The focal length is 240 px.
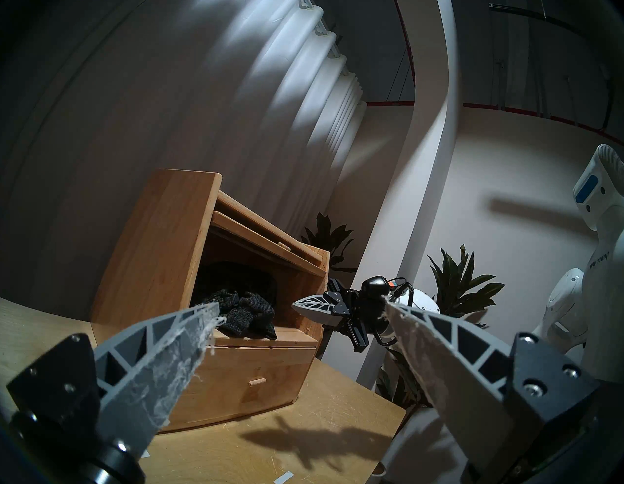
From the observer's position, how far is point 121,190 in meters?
0.857

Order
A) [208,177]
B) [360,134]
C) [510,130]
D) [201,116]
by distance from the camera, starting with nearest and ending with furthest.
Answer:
[208,177], [201,116], [510,130], [360,134]

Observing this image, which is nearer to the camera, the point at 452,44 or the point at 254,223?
the point at 254,223

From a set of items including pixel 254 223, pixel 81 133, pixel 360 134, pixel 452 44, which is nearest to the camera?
pixel 254 223

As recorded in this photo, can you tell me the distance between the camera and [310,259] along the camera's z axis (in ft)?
2.029

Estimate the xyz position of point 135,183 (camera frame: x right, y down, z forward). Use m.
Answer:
(-0.731, -0.243, 0.898)

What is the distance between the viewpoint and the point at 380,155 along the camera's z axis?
2.226 meters

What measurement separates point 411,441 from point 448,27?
253.9 centimetres

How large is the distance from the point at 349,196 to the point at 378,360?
4.621ft

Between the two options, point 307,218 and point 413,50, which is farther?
point 307,218

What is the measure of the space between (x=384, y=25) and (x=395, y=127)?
5.389ft

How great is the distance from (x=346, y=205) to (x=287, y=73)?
116.9cm

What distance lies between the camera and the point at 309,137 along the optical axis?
1756 millimetres

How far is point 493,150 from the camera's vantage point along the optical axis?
68.32 inches

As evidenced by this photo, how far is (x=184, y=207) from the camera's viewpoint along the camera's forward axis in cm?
37.8

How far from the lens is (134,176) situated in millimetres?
888

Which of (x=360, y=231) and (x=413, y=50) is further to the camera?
(x=360, y=231)

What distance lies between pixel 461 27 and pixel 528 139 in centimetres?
124.3

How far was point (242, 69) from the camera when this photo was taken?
3.822 feet

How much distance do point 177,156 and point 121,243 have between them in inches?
27.52

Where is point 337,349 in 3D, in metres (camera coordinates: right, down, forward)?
(0.131, 0.556, 1.209)

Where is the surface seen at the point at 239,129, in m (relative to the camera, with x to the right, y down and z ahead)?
(-0.397, -0.613, 1.254)

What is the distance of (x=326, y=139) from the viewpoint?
1891 mm
